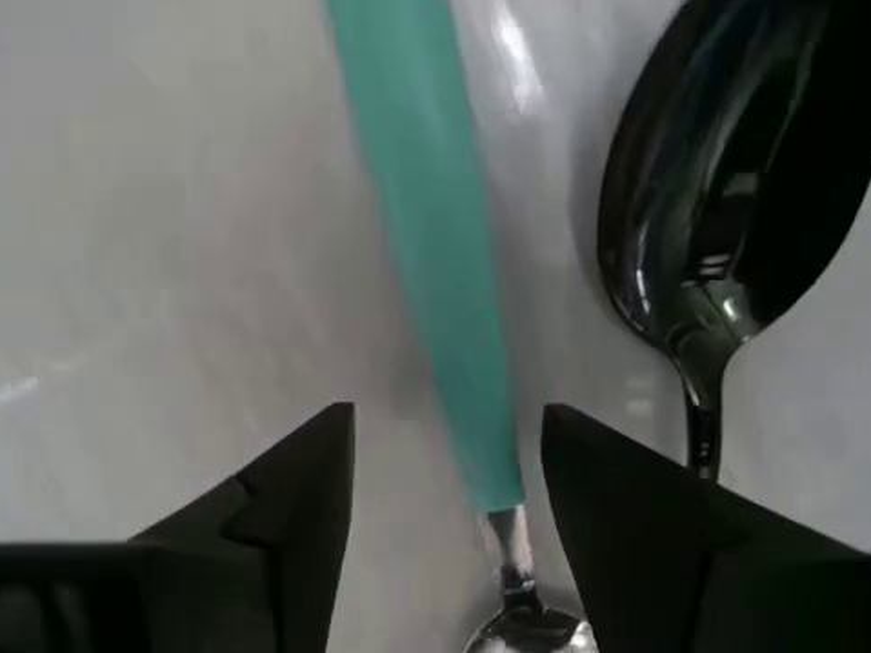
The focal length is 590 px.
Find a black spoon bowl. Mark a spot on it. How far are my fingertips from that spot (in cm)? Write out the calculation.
Where the fingertips would meet: pixel (452, 430), depth ≈ 10.9 cm
Black spoon bowl: pixel (744, 164), depth ≈ 9.6 cm
Ahead = object depth - fingertip depth = 9.6 - 10.9 = -1.3 cm
Right of the fingertips ≈ 4.7 cm
Down from the fingertips ≈ -4.6 cm
Distance = sqrt(ahead^2 + right^2 + down^2) = sqrt((-1.3)^2 + 4.7^2 + (-4.6)^2) = 6.7 cm
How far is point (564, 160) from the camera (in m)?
0.11
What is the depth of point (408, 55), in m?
0.10
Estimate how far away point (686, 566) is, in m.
0.06
